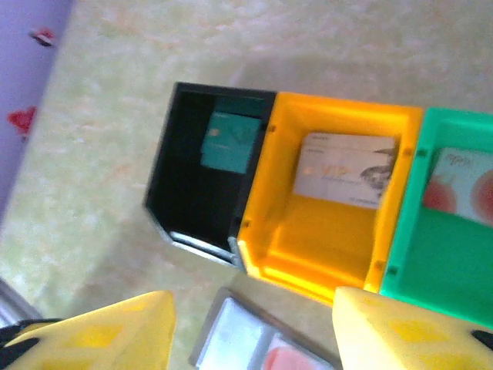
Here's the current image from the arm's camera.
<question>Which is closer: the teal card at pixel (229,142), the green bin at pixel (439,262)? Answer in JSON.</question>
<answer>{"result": "green bin"}</answer>
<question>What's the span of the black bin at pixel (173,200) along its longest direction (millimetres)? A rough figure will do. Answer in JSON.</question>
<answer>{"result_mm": 180}</answer>
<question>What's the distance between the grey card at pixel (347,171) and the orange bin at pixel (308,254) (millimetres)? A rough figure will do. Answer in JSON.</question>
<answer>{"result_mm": 95}</answer>
